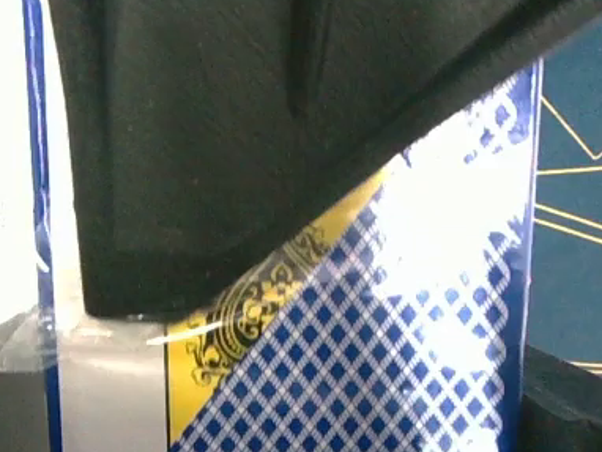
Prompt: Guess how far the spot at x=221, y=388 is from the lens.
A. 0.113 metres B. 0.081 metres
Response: B.

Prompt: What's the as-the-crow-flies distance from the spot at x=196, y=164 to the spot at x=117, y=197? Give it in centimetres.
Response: 1.0 centimetres

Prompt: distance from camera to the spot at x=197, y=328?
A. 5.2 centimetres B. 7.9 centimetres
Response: B.

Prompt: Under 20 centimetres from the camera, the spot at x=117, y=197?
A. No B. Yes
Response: B.

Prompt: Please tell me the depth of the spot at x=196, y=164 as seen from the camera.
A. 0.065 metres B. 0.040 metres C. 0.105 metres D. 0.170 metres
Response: A.

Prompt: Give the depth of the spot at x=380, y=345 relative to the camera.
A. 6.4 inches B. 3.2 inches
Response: B.

